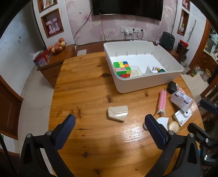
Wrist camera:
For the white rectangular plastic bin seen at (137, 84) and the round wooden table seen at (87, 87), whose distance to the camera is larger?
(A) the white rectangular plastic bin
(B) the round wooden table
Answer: B
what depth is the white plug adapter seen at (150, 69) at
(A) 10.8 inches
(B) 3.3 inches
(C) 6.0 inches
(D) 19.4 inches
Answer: A
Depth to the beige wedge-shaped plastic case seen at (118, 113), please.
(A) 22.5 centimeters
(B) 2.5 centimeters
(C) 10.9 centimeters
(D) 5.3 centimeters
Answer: A
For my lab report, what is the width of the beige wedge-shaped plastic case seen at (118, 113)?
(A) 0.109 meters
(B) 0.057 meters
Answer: B
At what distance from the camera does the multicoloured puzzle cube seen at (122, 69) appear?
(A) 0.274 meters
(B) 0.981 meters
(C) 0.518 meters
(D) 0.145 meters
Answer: A
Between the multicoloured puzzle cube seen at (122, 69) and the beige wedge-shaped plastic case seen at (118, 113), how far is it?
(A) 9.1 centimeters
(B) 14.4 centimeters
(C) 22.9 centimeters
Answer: B
